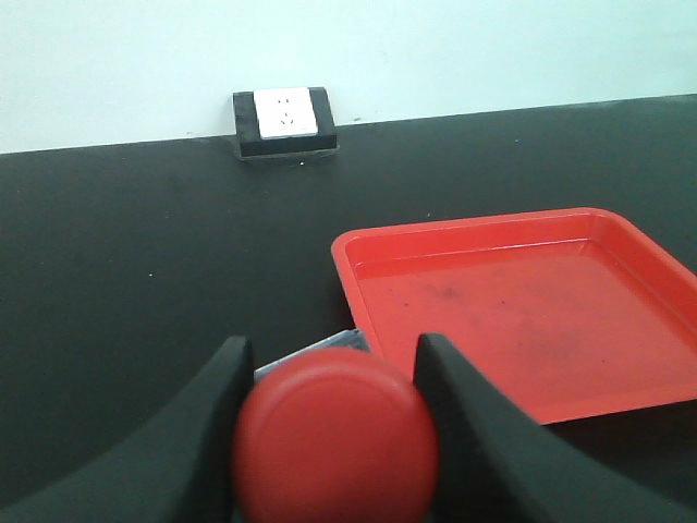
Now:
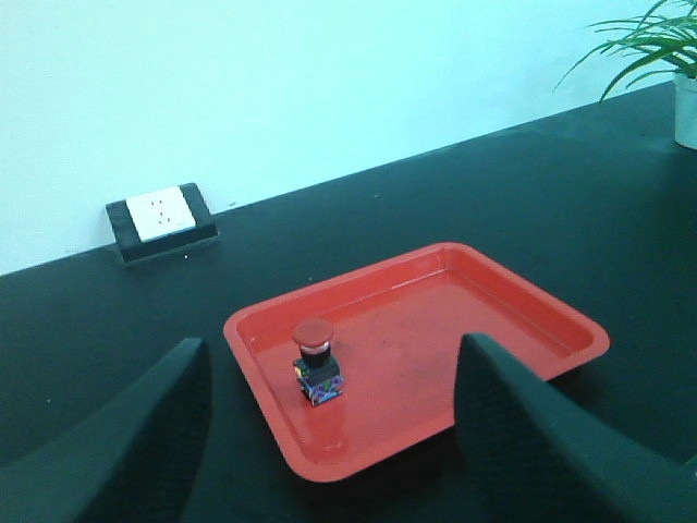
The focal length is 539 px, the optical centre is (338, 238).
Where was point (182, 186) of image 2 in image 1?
[311, 89]
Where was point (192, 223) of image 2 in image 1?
[314, 130]
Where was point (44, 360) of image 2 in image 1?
[152, 234]
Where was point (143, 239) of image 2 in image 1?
[263, 136]
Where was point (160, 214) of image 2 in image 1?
[285, 114]
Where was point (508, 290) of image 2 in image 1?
[665, 279]
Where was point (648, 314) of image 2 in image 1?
out of view
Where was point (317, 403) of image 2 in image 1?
hidden
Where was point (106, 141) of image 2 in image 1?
[246, 25]
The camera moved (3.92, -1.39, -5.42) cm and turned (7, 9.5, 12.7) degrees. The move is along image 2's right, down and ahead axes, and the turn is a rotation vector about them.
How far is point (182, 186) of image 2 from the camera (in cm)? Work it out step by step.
In image 1: (311, 89)
Lens distortion: small
With the camera's turn undone = (311, 89) rotated by (-7, -9.5, -12.7) degrees = (197, 174)
Parallax in x = 197 - 182 = 15 px
Pixels from centre = 197 - 338 = -141 px
Depth = (focal length * move right - pixels from centre * move ahead) / parallax = (539 * 3.92 - (-141) * (-5.42)) / 15 = (2112.88 - 764.22) / 15 = 1348.66 / 15 = 89.9 cm
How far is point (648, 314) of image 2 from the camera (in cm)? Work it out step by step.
In image 1: out of view, so can't triangulate
Estimated depth ≈ 59.3 cm
